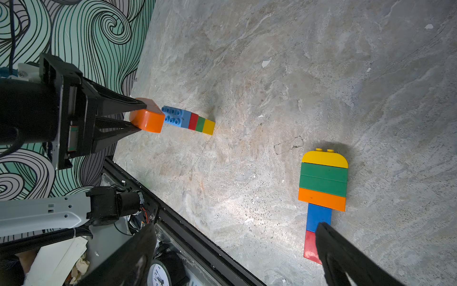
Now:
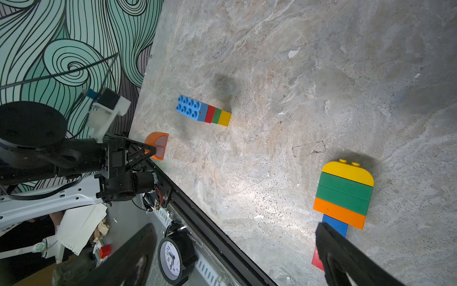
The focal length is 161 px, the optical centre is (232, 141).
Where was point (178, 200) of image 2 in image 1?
[166, 218]
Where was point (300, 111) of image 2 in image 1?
[277, 112]
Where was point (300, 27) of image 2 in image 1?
[269, 41]
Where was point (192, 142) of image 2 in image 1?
[179, 155]
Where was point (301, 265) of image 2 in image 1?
[295, 264]
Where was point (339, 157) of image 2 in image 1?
[315, 148]
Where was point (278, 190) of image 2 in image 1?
[265, 189]
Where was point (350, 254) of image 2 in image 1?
on the gripper
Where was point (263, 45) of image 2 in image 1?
[239, 59]
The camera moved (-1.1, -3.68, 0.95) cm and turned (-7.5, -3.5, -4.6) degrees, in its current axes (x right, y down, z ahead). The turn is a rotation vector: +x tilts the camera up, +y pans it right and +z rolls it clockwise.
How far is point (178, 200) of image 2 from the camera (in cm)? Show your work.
Same point in image 1: (166, 218)
Lens distortion: small, but non-square pixels can throw off triangulation
Estimated depth ≈ 47.3 cm
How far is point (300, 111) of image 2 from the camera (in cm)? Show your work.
Same point in image 1: (277, 112)
Lens distortion: small
With the camera's turn undone = (277, 112) rotated by (7.5, 3.5, 4.6) degrees = (293, 93)
Disparity in y = 93 - 111 = -18 px
Pixels from centre = 93 - 141 = -48 px
Depth = (focal length · move down - pixels from centre · move ahead) / disparity = (161 · (-3.68) - (-48) · 0.95) / (-18) = (-592.48 - (-45.6)) / (-18) = -546.88 / (-18) = 30.4 cm
